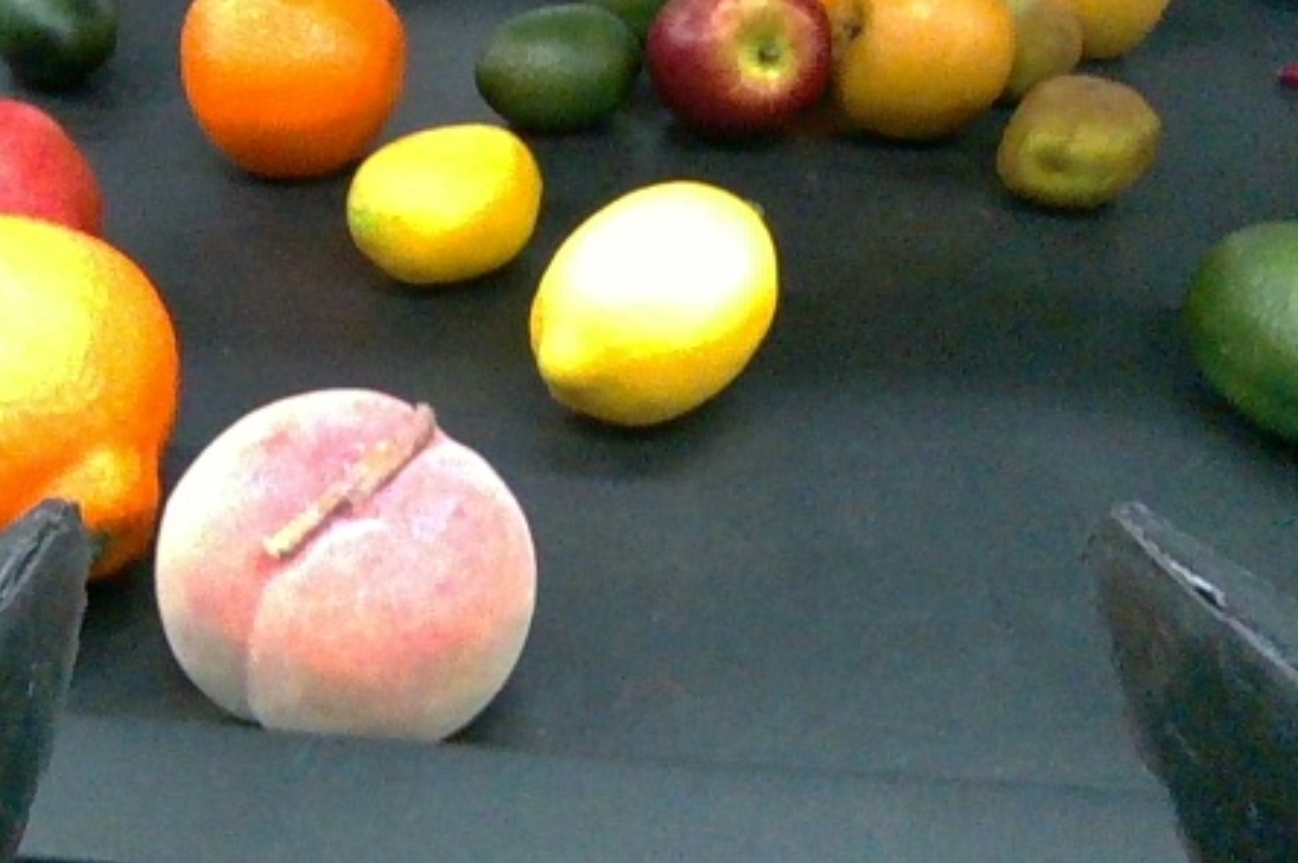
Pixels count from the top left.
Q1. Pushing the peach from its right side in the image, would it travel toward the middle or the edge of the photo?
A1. the edge

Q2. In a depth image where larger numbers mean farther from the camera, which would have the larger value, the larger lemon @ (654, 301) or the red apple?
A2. the red apple

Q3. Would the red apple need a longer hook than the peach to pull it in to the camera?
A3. yes

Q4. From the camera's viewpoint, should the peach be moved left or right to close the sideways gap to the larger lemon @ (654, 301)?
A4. right

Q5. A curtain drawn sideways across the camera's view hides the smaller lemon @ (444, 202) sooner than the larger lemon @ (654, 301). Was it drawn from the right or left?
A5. left

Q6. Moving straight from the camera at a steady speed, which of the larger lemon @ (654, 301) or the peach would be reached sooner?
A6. the peach

